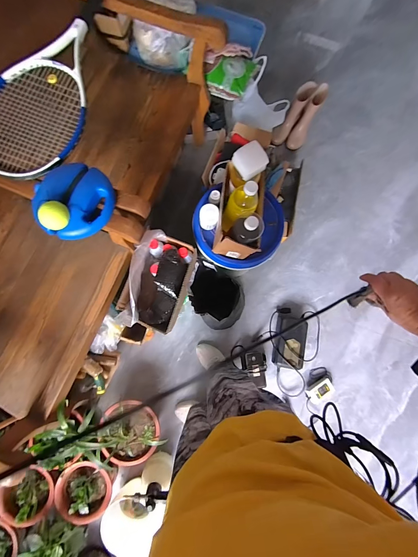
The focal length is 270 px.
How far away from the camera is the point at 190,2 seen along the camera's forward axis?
932 mm

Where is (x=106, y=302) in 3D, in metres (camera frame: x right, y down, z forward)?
(-0.334, 0.077, 0.868)

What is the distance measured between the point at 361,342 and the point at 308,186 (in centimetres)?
77.7

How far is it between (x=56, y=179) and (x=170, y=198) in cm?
72.0

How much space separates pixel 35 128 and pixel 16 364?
0.71 m

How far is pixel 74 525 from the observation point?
99.4cm

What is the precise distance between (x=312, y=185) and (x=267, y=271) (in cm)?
49.2

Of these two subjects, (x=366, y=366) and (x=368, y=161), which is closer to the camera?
(x=366, y=366)

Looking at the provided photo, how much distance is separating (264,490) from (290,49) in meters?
1.93

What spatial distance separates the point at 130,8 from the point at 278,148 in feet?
2.70

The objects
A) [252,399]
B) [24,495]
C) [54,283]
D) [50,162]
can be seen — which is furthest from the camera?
[24,495]

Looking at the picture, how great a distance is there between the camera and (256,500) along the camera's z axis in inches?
10.76

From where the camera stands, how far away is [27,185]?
697 mm

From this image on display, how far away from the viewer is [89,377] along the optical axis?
40.41 inches

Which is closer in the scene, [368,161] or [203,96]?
[203,96]

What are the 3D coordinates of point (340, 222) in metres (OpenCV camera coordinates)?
(0.652, -0.279, 1.325)

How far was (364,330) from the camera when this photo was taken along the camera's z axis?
121.9 centimetres

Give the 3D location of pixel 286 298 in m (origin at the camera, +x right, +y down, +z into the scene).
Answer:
(0.362, 0.093, 1.241)

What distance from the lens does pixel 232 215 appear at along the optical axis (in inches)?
30.07

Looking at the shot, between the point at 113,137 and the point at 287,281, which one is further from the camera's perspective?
the point at 287,281

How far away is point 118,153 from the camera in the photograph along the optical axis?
95.6 cm

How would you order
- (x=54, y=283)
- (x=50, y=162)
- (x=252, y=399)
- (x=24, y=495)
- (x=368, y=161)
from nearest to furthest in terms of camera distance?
1. (x=252, y=399)
2. (x=50, y=162)
3. (x=54, y=283)
4. (x=24, y=495)
5. (x=368, y=161)

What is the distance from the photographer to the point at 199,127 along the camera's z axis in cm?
119.7
